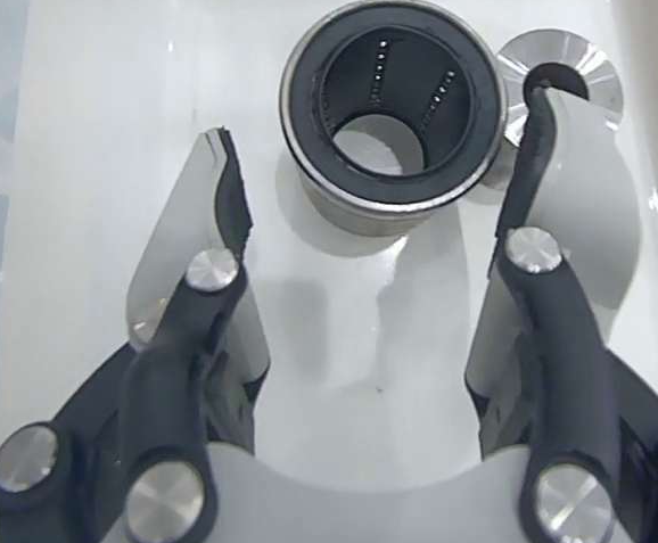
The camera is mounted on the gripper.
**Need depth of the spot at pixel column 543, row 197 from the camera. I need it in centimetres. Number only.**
9.6

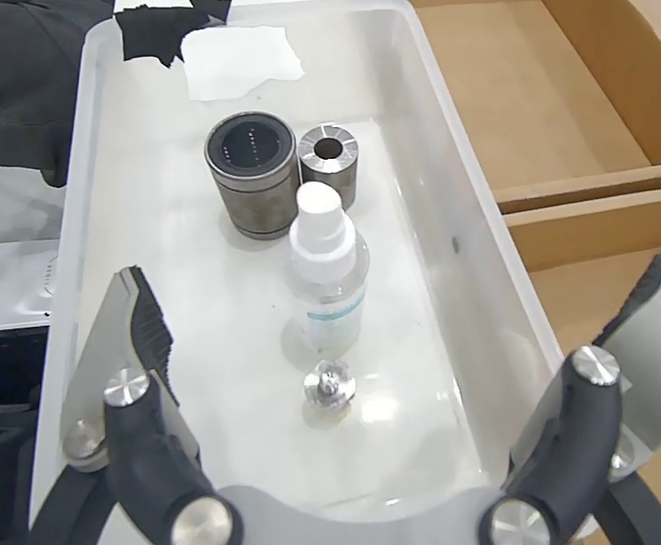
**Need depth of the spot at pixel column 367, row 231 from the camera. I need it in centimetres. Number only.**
29.9

